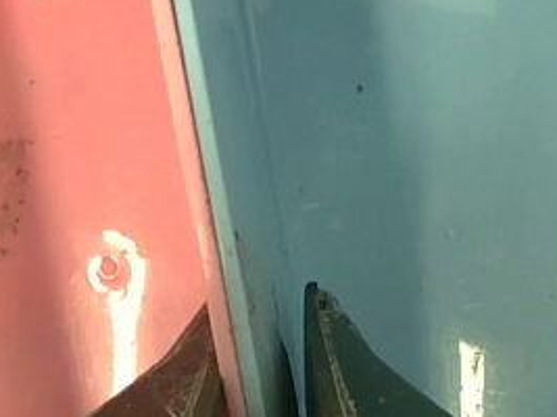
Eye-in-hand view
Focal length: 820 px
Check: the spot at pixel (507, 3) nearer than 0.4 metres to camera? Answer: Yes
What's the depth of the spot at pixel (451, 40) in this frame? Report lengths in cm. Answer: 17.6
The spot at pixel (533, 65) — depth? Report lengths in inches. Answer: 6.8
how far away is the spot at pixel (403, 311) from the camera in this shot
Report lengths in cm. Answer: 17.3
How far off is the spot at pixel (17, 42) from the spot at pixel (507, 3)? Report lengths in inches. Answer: 4.3
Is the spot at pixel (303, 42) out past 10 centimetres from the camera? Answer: Yes
